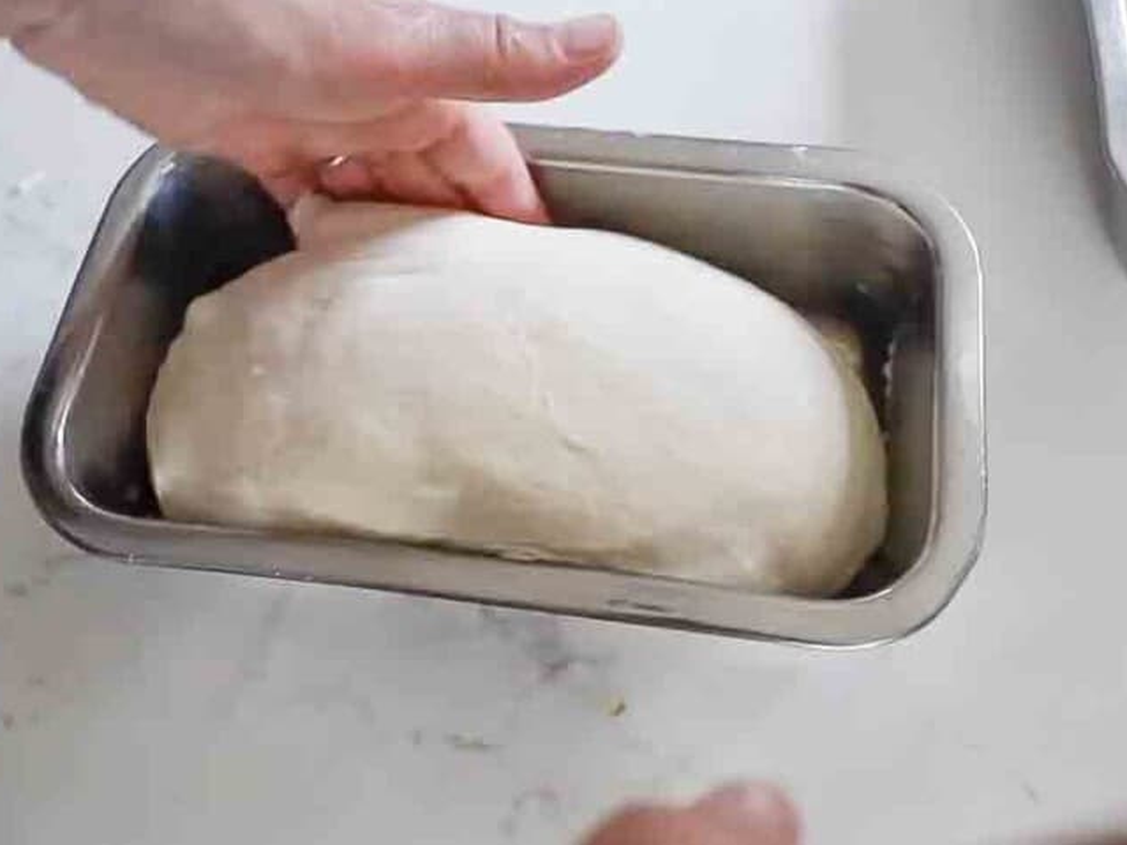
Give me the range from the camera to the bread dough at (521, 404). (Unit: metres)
I'd say 0.605 metres.

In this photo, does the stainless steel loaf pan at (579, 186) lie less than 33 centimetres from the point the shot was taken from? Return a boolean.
False

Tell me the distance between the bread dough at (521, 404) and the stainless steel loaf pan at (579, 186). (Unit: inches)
approx 3.3 inches

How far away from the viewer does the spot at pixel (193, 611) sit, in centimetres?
Maybe 64.3 centimetres.

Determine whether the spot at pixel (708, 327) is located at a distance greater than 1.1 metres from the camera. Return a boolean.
False

